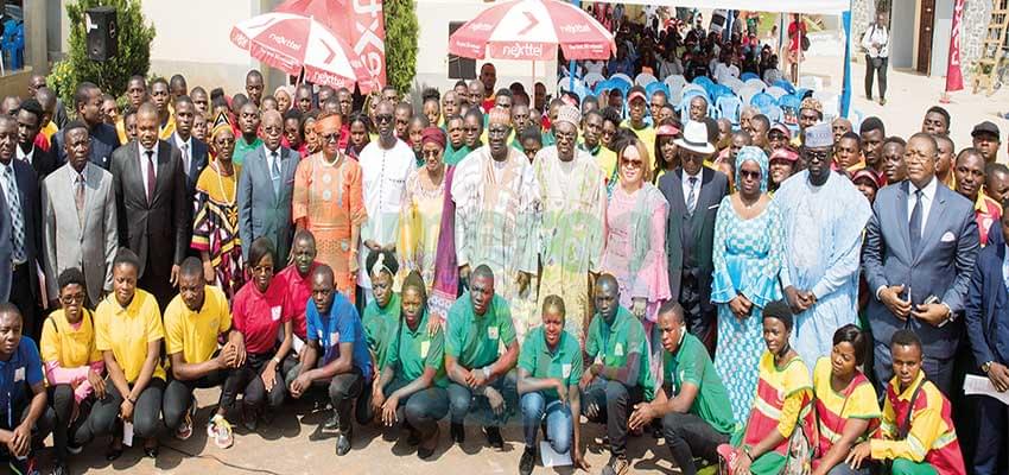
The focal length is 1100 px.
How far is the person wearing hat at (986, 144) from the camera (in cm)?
756.6
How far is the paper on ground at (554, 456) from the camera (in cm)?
618.8
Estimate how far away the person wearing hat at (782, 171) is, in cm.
703.9
